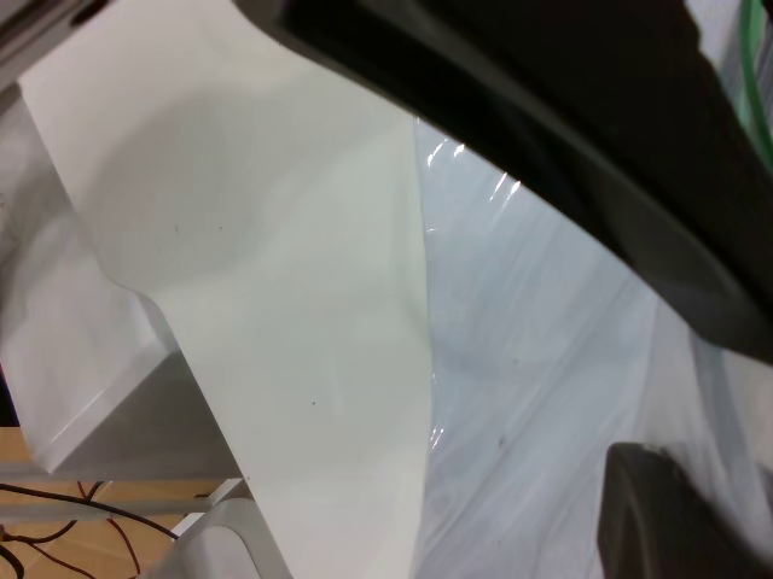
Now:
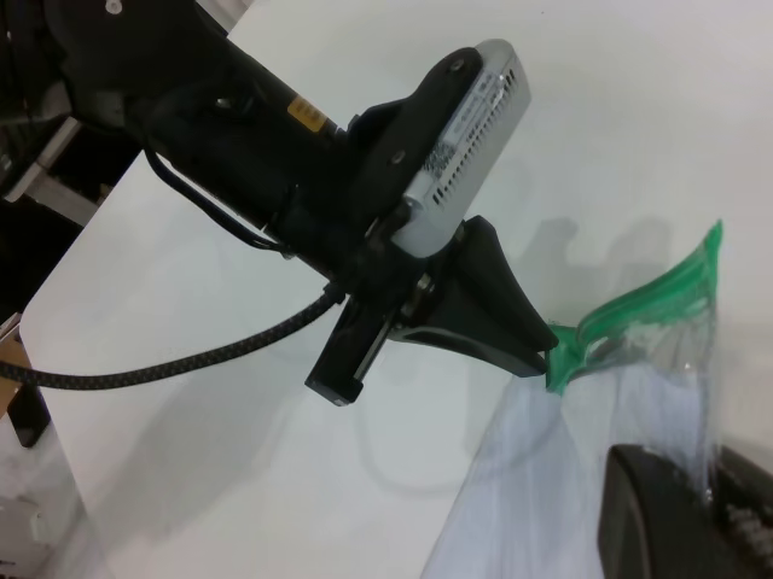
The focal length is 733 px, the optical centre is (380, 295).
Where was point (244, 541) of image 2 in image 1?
[277, 256]
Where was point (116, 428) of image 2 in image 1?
[103, 108]
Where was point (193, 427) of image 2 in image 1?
[207, 115]
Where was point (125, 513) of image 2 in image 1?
[120, 210]
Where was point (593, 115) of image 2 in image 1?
out of view
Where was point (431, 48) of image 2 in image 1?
out of view
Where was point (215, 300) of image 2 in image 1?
out of view
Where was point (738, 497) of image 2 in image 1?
on the gripper
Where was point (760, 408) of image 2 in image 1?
out of view
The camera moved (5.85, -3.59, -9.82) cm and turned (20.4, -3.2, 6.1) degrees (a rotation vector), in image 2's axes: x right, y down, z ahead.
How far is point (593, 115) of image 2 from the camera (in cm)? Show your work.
Match in image 1: out of view, so can't triangulate
Estimated depth ≈ 43.9 cm
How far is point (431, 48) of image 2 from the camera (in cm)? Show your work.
Match in image 1: out of view, so can't triangulate
Estimated depth ≈ 56.0 cm
